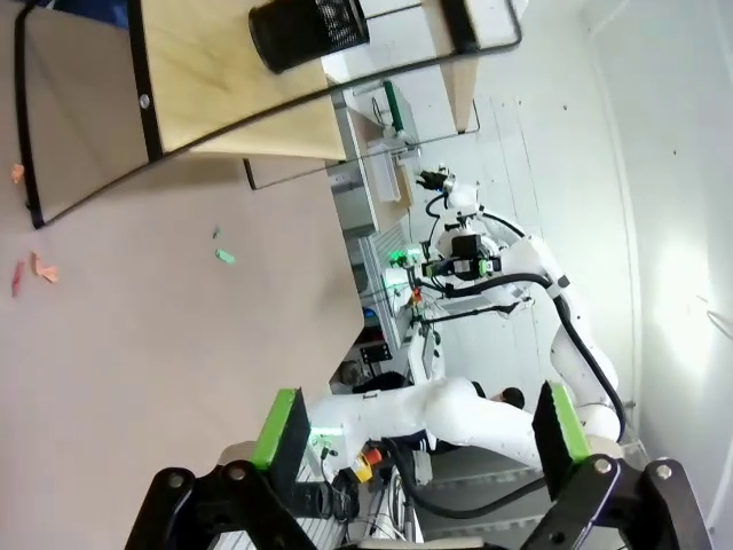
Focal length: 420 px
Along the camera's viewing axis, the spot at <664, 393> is 121.6 inches out.
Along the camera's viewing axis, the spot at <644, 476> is 3.3 inches out.
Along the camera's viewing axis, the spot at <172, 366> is 15.6 inches out.
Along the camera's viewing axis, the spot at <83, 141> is 12.4 inches out.
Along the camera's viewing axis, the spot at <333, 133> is 21.8 inches out.
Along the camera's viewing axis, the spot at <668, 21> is 68.7 inches out.
